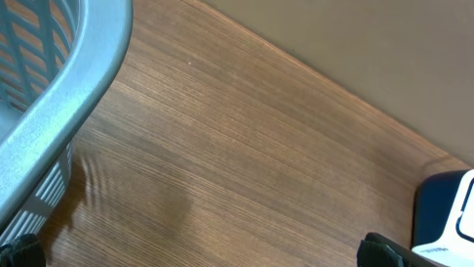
<question>How much space is there between your fingertips and the grey basket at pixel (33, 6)?
1: 6.6 inches
2: 4.1 inches
3: 2.6 inches</question>
<answer>1</answer>
